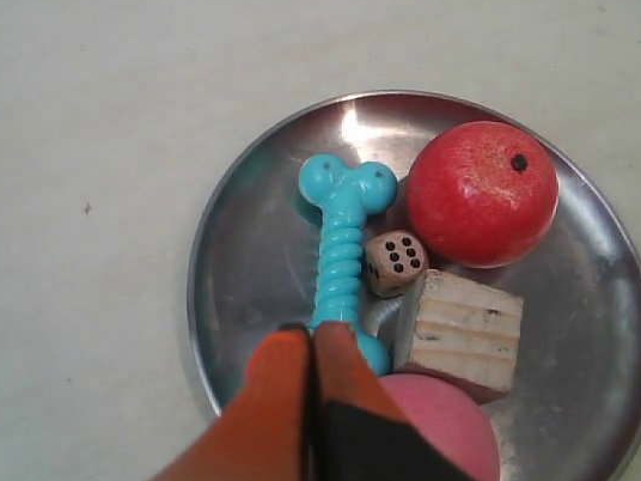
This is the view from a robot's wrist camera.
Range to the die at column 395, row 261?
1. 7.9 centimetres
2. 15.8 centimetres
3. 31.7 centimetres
3.
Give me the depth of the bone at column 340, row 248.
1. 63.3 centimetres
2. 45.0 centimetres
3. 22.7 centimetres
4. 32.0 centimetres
4.
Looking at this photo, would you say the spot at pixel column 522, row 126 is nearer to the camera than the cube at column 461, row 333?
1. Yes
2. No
2.
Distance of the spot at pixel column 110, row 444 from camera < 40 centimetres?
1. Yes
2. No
1.
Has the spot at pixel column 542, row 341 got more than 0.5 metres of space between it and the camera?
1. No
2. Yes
1.
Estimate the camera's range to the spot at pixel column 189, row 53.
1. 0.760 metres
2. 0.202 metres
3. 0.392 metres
3.
